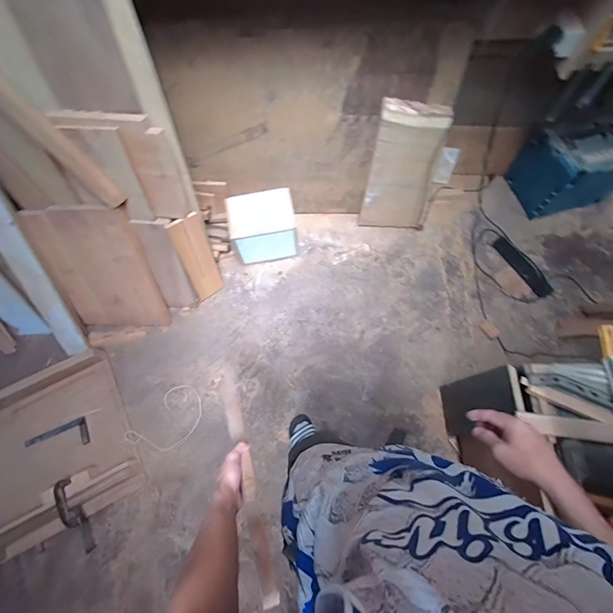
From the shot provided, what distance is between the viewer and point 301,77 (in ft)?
4.175

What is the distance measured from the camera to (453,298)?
1.689m

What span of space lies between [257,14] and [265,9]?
0.035 m

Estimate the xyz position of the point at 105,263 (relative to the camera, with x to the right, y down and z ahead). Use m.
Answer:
(-0.865, -0.185, 1.421)

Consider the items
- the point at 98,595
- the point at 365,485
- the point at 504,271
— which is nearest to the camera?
the point at 365,485

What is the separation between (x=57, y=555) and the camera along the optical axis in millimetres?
1337

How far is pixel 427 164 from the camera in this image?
1.488m

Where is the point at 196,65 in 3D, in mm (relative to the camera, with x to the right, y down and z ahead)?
(-416, -912, 1248)

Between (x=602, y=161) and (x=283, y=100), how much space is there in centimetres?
156.7

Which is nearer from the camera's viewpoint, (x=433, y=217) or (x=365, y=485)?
(x=365, y=485)

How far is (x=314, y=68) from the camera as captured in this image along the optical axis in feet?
4.104

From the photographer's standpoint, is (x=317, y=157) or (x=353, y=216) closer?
(x=317, y=157)

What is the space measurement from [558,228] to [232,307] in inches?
75.33

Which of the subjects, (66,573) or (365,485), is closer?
(365,485)

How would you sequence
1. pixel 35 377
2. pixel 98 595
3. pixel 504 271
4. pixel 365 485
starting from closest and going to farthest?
pixel 365 485, pixel 98 595, pixel 35 377, pixel 504 271

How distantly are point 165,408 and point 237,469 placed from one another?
105.8 centimetres

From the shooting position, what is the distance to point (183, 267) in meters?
1.464

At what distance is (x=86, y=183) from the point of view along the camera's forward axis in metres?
1.188

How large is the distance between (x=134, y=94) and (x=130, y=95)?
0.047 feet

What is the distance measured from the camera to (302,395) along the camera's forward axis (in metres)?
1.511

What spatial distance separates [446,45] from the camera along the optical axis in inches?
48.57

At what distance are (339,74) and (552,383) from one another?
129.8 cm

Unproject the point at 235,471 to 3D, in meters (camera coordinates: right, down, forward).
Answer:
(-0.124, 0.288, 0.576)
